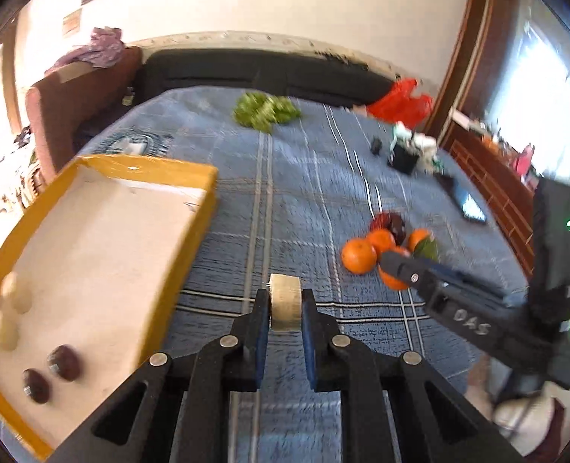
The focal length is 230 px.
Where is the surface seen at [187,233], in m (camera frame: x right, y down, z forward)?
(-0.077, 0.001, 0.174)

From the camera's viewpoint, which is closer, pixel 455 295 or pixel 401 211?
pixel 455 295

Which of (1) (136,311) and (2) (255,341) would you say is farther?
(1) (136,311)

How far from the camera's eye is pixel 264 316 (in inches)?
3.78

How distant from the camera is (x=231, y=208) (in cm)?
25.6

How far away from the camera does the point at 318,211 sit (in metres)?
0.27

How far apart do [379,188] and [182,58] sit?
151.6 centimetres

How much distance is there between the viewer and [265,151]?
34.8 cm

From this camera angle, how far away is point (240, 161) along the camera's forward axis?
1.039 ft

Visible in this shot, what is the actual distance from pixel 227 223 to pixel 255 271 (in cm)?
6.5

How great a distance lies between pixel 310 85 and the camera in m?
1.22

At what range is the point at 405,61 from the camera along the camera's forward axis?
119.5 cm

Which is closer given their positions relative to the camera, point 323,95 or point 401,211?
point 401,211

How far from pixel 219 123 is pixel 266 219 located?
0.27 metres

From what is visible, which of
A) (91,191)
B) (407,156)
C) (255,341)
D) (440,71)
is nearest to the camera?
(255,341)

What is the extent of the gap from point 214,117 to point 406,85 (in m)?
0.99

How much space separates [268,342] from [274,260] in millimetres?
79

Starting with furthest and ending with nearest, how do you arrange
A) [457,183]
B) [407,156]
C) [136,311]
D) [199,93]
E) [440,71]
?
[440,71], [199,93], [457,183], [407,156], [136,311]

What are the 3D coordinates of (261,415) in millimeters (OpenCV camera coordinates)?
(-16, 127, 123)

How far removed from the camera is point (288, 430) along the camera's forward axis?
0.12m

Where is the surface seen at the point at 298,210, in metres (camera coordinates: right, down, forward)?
(0.016, -0.024, 0.266)

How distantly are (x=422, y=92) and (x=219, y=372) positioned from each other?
2.04m

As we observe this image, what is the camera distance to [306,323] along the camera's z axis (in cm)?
8.9
